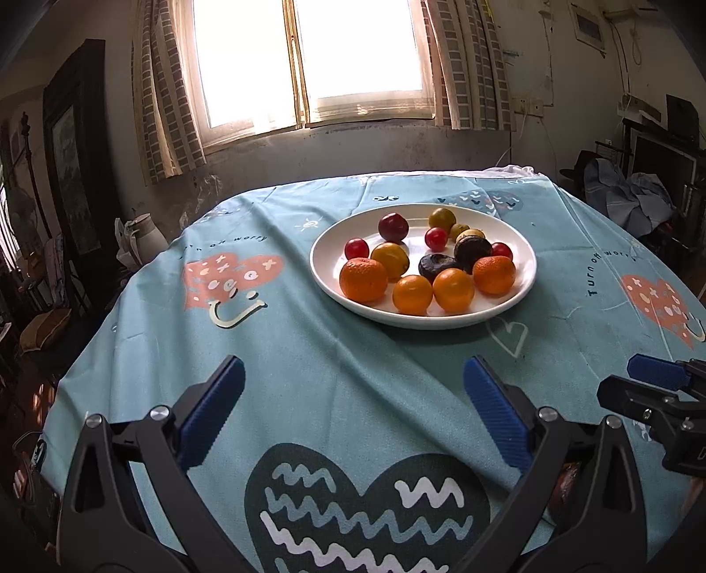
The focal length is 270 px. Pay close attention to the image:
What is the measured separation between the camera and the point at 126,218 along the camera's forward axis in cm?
114.0

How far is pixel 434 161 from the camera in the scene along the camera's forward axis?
1059mm

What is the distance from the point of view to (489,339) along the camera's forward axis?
21.0cm

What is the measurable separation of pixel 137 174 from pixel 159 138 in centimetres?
46.3

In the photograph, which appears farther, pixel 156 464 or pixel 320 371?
pixel 320 371

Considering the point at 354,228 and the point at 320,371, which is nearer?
the point at 320,371

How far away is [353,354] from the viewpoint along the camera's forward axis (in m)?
0.212

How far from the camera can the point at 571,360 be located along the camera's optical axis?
0.551 feet

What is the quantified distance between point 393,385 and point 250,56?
1322mm

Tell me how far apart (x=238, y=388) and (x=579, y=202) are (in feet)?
2.237

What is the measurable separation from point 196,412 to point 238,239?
40.5 centimetres

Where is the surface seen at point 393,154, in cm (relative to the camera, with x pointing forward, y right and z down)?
(105.1, 17.1, -52.7)

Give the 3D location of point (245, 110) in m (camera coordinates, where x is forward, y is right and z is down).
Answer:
(0.959, -0.473, -0.747)

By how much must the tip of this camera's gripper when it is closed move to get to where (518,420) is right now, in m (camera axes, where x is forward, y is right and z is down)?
(-0.066, 0.052, 0.009)

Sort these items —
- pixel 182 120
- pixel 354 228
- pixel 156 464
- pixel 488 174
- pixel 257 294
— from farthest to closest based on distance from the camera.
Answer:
pixel 182 120 > pixel 488 174 > pixel 354 228 > pixel 257 294 > pixel 156 464

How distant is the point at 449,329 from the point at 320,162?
1027mm

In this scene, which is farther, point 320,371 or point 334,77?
point 334,77

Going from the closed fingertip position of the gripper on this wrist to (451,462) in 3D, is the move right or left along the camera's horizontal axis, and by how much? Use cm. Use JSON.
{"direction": "right", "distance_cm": 6.2}

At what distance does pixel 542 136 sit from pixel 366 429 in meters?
1.411

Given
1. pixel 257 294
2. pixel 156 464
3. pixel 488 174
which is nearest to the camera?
pixel 156 464

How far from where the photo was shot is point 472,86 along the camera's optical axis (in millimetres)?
717

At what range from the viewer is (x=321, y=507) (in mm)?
118

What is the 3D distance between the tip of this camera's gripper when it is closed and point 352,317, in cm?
11.7

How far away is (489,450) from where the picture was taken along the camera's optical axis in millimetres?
133

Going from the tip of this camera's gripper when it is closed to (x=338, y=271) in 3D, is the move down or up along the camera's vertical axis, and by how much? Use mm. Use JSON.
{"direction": "up", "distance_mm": 44}

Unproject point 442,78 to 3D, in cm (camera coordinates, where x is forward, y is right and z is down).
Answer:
(74.9, 32.6, -73.6)

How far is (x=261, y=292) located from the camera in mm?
295
